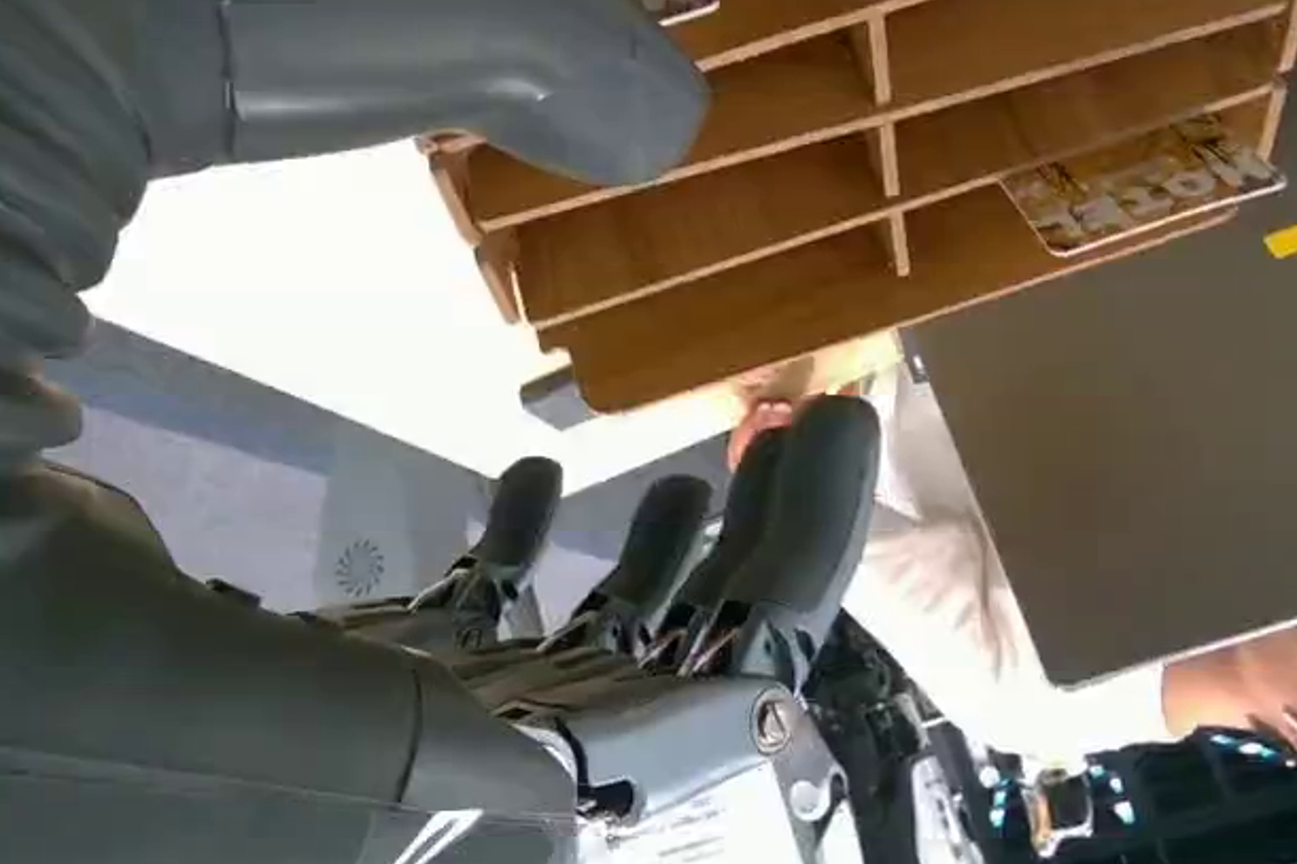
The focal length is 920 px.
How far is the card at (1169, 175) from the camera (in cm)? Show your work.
Actual span ≈ 5.4 cm
Endpoints: (1029, 220), (1254, 149)
Apparent span = √((1254 − 1029)² + (220 − 149)²) = 236 px
Depth = focal length × actual span / apparent span = 920 × 5.4 / 236 = 21.1 cm
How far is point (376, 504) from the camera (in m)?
1.522
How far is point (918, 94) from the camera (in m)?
0.210
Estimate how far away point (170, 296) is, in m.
0.365
